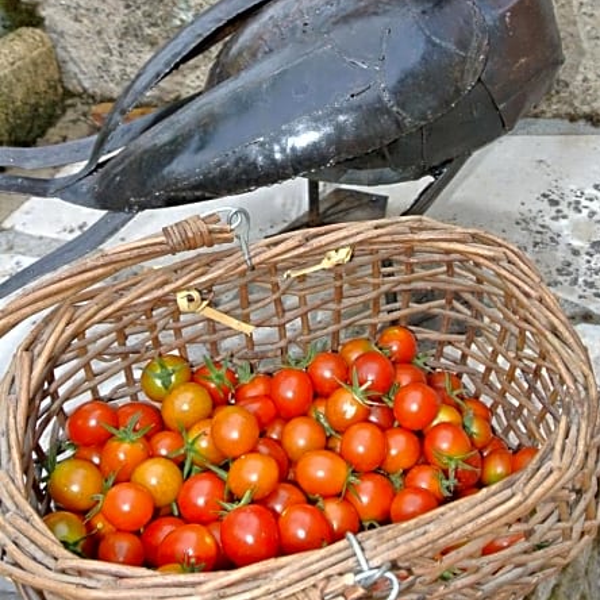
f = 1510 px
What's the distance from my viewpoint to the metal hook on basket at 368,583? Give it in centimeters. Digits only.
73.9
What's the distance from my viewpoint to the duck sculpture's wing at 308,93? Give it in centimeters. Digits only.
87.5
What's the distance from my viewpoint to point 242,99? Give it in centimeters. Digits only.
88.5
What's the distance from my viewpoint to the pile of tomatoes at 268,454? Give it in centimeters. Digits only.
88.0
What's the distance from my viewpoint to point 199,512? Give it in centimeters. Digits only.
85.2
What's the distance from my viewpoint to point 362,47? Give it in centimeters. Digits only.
88.4
